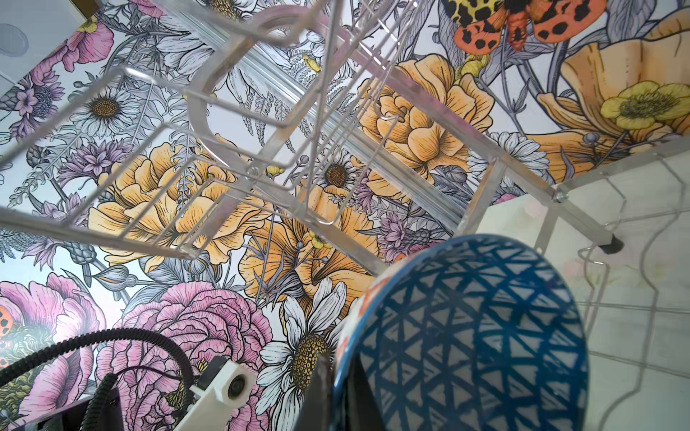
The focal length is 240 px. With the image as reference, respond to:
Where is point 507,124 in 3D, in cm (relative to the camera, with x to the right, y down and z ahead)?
(25.7, -14.8, 36.6)

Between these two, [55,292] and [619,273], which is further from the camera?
[55,292]

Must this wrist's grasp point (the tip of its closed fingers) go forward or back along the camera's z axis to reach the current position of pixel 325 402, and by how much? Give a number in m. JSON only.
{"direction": "back", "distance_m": 0.028}

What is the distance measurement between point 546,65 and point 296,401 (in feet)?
2.123

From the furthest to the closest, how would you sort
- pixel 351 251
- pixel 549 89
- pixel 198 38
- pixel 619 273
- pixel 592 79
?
1. pixel 198 38
2. pixel 549 89
3. pixel 592 79
4. pixel 619 273
5. pixel 351 251

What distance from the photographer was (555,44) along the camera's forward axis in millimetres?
264

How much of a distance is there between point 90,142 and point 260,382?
588 millimetres

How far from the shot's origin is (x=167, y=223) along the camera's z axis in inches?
19.98

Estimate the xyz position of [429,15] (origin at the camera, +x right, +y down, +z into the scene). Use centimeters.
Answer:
(11.8, -25.7, 31.1)

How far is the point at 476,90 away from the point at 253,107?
1.544 ft

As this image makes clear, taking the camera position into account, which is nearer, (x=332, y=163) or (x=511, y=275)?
(x=511, y=275)

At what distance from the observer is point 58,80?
50.9cm

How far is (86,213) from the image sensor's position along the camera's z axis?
1.594 ft

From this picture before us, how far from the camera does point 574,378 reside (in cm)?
11.1

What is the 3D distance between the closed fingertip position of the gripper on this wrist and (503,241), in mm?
89

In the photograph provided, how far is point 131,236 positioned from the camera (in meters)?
0.493

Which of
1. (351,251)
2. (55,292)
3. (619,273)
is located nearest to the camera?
(351,251)

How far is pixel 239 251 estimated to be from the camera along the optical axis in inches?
20.64

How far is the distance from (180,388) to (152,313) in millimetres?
148

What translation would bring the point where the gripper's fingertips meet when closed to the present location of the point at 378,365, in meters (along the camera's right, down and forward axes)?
(0.020, 0.010, 0.020)

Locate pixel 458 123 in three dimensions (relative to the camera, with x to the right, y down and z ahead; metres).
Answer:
(0.119, -0.097, 0.238)

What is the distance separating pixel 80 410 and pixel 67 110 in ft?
1.882

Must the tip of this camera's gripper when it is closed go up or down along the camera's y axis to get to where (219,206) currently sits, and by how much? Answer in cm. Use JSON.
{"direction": "up", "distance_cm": 6.6}

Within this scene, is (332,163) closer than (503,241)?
No

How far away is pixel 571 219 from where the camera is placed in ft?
0.803

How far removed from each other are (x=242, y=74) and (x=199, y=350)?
0.587m

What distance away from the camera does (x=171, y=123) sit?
538 mm
